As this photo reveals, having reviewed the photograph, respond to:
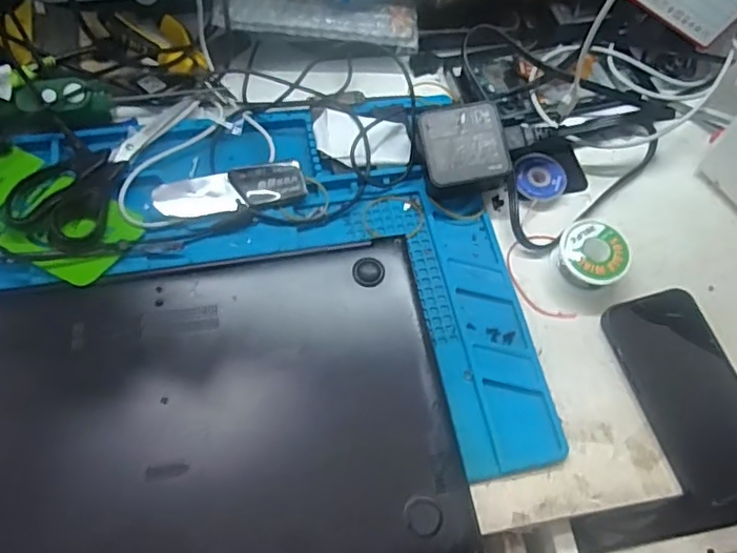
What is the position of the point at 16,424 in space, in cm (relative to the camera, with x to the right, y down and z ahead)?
(-22.0, 9.2, 38.6)

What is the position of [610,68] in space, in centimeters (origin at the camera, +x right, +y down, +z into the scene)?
(22.2, -19.0, 55.4)

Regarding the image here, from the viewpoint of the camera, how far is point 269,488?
1.214 feet

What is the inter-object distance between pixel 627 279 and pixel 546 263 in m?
0.06

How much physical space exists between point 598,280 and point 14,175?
443mm

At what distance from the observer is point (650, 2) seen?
51.4cm

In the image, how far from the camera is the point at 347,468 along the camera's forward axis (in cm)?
37.7

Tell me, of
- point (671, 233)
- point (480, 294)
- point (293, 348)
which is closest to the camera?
point (293, 348)

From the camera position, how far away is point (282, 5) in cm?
51.3

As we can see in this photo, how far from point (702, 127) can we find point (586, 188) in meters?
0.13

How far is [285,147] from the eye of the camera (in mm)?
499

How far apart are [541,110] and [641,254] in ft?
0.49

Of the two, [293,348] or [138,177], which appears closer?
[293,348]

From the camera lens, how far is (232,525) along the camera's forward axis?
359 millimetres

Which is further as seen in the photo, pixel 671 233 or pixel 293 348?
pixel 671 233

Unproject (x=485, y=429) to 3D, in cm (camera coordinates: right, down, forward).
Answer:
(8.0, 10.4, 41.3)

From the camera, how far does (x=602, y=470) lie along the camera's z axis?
0.41m

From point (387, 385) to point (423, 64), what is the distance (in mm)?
315

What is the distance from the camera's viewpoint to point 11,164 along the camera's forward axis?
465 millimetres

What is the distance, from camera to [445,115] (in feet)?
1.56

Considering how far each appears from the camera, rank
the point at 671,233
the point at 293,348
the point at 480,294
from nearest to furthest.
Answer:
the point at 293,348, the point at 480,294, the point at 671,233

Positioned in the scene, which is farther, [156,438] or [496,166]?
[496,166]

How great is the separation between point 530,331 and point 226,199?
9.79 inches
